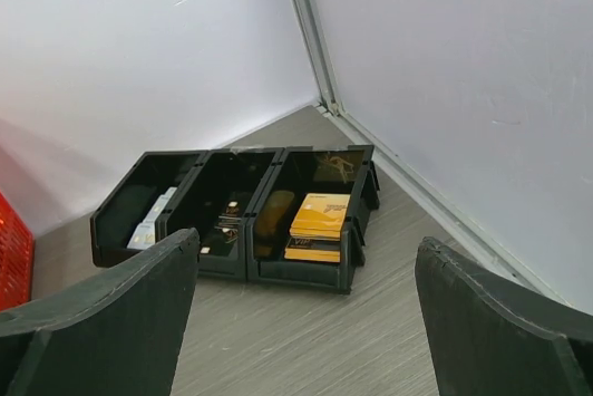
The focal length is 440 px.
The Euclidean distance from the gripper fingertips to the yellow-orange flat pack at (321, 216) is forty-one centimetres.
